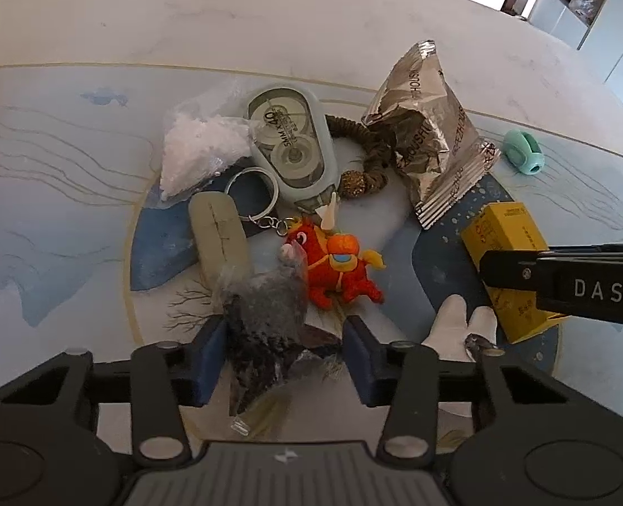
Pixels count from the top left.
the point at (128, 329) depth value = 6.6 in
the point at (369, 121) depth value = 8.5 in
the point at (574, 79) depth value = 16.6 in
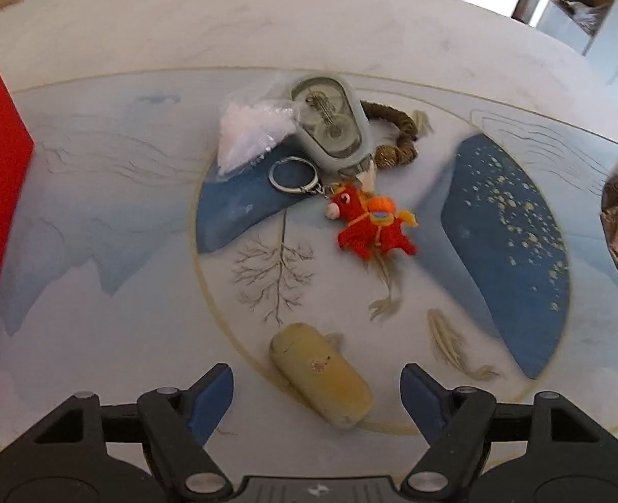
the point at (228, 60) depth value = 11.2 in
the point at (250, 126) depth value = 8.2 in
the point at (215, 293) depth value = 7.1 in
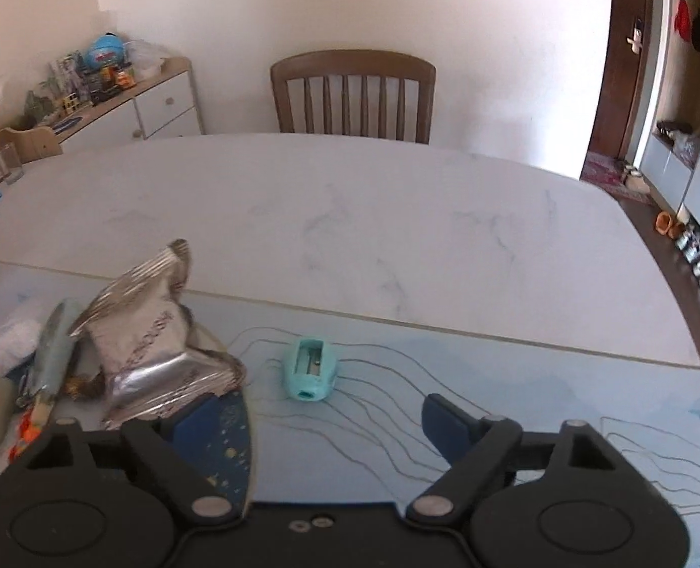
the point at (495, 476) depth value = 2.6 in
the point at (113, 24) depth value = 34.5 in
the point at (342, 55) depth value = 34.7 in
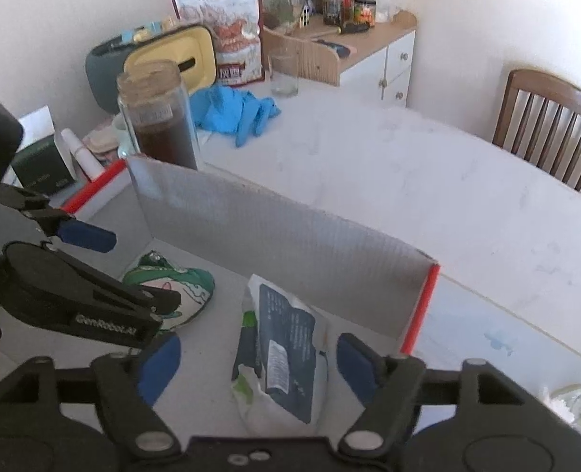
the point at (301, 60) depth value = 25.2 in
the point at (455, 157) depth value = 18.6 in
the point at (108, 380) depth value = 2.7 in
